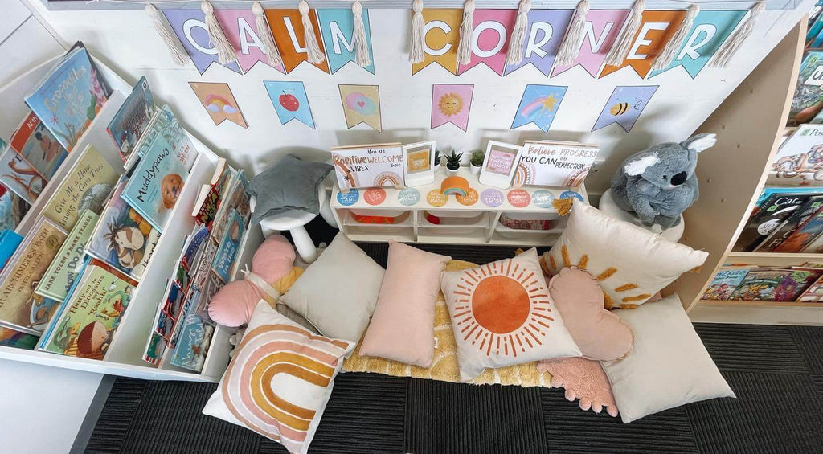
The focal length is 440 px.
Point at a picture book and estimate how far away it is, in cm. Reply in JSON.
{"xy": [70, 97], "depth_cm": 120.0}
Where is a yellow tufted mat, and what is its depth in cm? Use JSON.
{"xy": [448, 355], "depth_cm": 160.4}
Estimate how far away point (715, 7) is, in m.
1.190
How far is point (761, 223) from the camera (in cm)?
150.4
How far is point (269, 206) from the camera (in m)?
1.610
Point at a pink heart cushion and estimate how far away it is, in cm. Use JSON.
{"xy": [589, 316], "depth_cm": 150.4}
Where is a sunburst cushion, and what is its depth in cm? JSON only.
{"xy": [620, 255], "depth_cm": 145.5}
